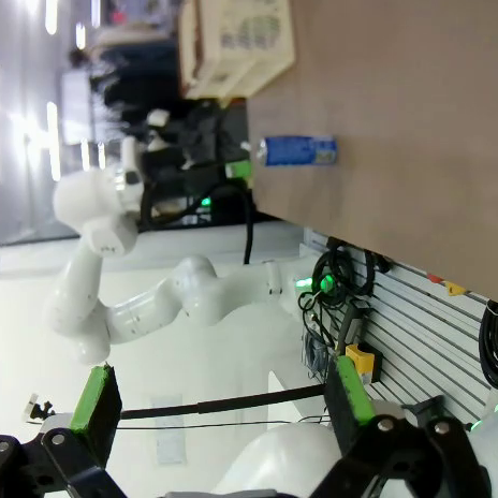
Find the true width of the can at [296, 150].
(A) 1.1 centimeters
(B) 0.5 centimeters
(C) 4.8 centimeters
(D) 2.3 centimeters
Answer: C
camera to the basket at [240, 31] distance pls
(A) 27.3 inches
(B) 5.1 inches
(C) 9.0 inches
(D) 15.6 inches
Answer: A
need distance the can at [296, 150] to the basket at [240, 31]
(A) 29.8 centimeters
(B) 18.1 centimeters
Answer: A
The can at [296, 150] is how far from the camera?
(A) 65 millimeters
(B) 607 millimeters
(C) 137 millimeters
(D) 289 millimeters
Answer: B
